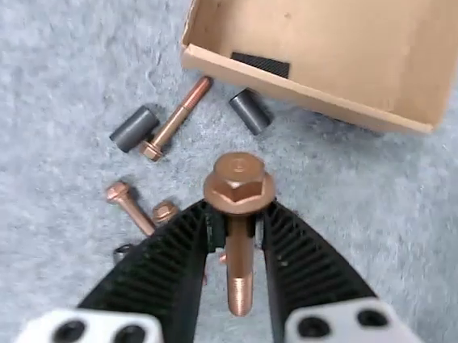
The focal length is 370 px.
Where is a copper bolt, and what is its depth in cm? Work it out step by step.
Location: (151, 148)
Edge pixels: (146, 156), (212, 82)
Apparent size = sqrt((212 - 146)^2 + (156 - 82)^2) = 99 px
Physical size: about 7.5 cm
Depth = focal length * physical size / apparent size = 370 * 7.5 / 99 = 28.0 cm
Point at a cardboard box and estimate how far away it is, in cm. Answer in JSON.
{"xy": [368, 28], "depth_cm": 32.0}
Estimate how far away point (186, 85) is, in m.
0.28
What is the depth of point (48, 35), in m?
0.26
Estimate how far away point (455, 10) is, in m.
0.27
